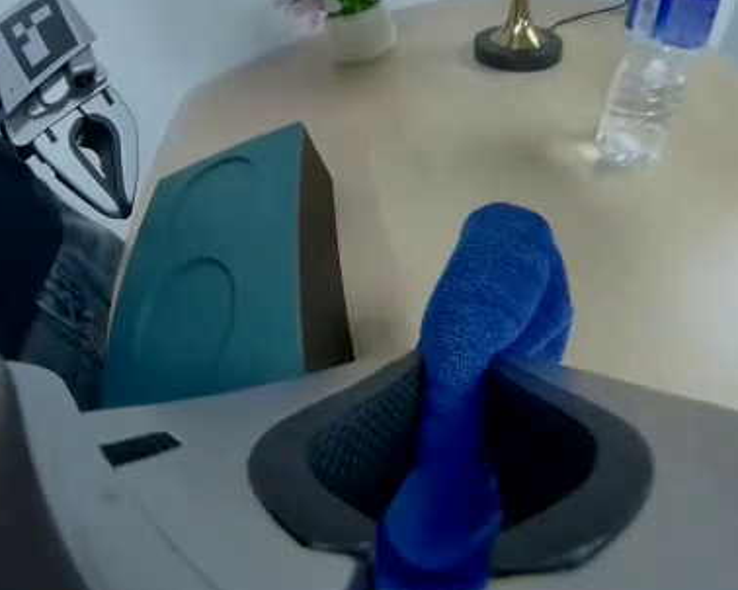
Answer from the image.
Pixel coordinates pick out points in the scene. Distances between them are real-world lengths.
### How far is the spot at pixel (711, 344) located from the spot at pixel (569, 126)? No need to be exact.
about 23 cm

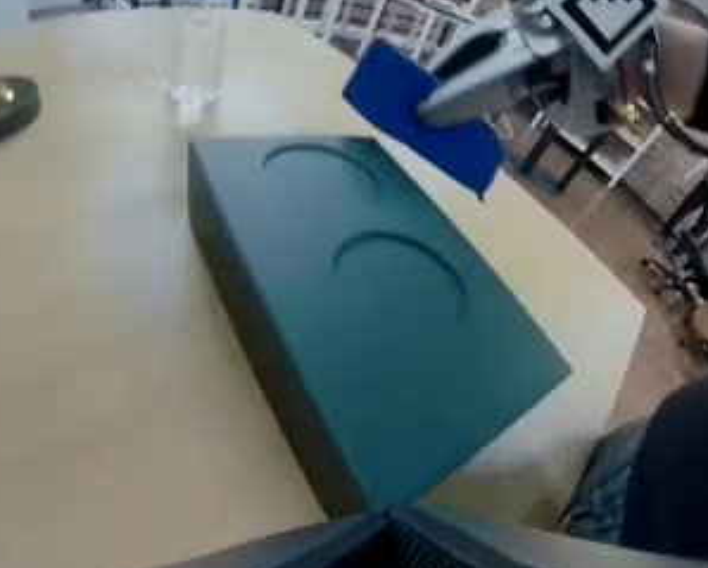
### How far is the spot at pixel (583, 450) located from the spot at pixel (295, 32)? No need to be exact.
about 88 cm

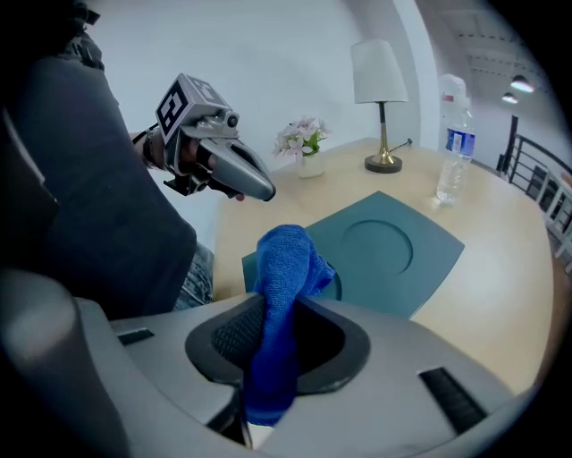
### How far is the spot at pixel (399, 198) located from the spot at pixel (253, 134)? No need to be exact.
about 60 cm

